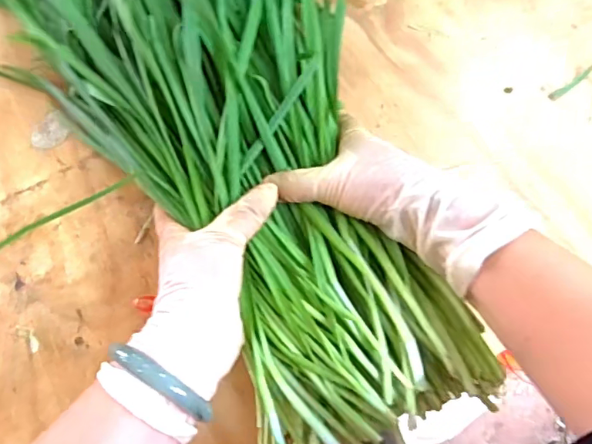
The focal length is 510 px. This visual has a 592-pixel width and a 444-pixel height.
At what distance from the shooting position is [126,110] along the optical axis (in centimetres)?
37.7

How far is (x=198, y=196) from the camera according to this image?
33.6 centimetres

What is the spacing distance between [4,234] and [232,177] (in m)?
0.215

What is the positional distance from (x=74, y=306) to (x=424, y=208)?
268mm

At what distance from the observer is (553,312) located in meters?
0.248

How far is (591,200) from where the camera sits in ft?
1.473

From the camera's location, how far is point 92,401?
24.8 cm

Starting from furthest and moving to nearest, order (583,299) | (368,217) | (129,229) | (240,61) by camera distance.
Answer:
(129,229) > (240,61) > (368,217) > (583,299)

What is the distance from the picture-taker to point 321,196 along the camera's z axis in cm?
32.6

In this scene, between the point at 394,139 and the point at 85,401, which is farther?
the point at 394,139

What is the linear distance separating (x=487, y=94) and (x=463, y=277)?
0.254 m

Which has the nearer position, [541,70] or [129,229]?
[129,229]

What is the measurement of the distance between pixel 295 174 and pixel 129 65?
0.154 m

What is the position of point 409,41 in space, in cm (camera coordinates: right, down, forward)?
(10.2, -16.7, 49.6)

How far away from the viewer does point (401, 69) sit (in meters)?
0.484

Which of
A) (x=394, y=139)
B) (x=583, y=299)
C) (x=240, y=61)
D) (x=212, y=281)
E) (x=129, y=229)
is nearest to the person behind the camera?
(x=583, y=299)

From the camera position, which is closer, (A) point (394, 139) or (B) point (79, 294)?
(B) point (79, 294)

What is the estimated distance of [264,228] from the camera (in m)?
0.326

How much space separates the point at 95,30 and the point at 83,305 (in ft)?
0.730

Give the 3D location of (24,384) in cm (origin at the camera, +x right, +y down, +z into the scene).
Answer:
(-20.1, 12.0, 35.2)

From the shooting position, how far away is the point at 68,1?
423 millimetres

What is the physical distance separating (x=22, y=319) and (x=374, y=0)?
426mm

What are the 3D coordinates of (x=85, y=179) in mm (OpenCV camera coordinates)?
(-182, -37, 422)
